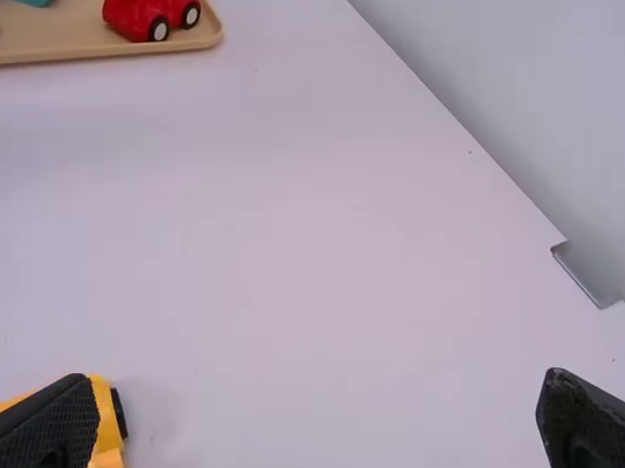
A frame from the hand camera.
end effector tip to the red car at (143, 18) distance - 45 cm
